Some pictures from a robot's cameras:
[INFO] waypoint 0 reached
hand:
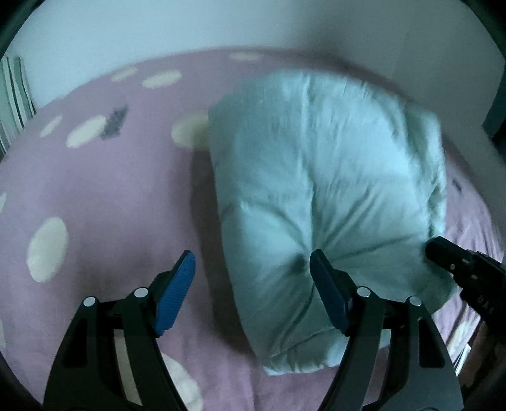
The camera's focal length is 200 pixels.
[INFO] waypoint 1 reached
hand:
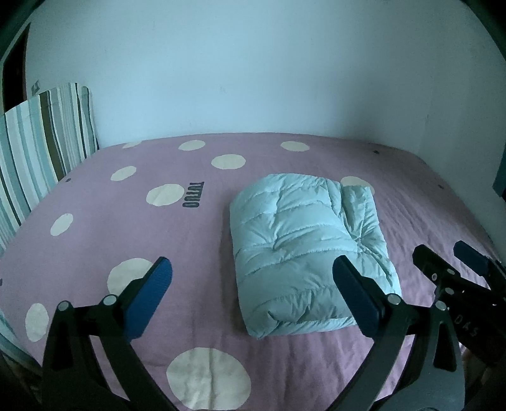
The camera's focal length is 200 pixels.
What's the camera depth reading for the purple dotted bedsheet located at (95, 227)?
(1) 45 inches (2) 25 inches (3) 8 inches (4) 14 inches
4
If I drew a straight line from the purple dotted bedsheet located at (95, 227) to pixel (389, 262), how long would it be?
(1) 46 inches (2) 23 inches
2
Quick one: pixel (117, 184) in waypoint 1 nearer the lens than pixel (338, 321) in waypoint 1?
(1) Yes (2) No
2
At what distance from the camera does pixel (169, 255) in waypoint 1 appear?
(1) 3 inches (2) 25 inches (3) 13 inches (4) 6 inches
3
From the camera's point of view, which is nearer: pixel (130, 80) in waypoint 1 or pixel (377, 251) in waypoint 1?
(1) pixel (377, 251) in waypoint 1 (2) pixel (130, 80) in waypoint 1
1
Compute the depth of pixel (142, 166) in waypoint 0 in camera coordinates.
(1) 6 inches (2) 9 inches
2
